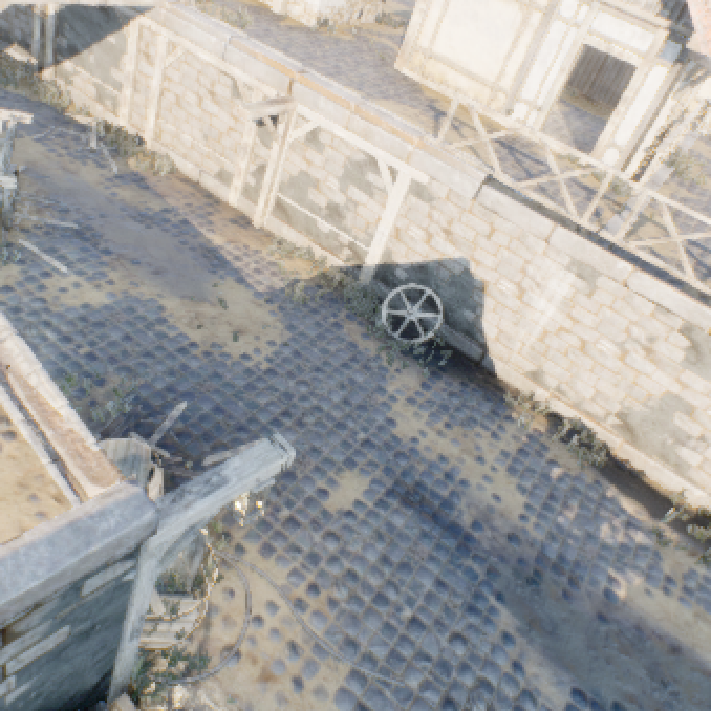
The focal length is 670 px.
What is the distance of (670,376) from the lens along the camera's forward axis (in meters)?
11.3

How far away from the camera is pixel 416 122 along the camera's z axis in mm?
12814

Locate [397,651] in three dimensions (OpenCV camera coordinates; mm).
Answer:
(494, 3454, 8455)

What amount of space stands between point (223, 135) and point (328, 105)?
297cm

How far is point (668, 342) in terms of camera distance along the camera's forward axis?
11.1m

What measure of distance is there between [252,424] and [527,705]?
5063 millimetres

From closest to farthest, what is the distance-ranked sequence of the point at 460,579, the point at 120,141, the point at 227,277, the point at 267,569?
the point at 267,569 < the point at 460,579 < the point at 227,277 < the point at 120,141

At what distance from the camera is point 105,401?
31.2 feet

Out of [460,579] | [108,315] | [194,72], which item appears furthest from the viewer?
[194,72]

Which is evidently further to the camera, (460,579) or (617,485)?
(617,485)

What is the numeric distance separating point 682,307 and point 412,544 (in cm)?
561

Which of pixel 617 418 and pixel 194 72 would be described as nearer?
pixel 617 418

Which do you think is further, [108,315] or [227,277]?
[227,277]

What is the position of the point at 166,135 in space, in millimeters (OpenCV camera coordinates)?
(-4382, -5147, 15037)

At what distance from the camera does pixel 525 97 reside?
45.6 ft

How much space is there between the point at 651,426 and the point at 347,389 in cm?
534

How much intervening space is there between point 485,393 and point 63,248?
8118 millimetres

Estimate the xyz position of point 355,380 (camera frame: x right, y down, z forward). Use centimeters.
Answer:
(-1, 37, 1174)

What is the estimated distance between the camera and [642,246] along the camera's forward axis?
454 inches

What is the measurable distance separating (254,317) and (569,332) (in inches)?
221

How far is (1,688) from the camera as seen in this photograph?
5118 millimetres

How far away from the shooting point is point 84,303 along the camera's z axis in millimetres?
11079

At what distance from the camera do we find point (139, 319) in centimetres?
1119
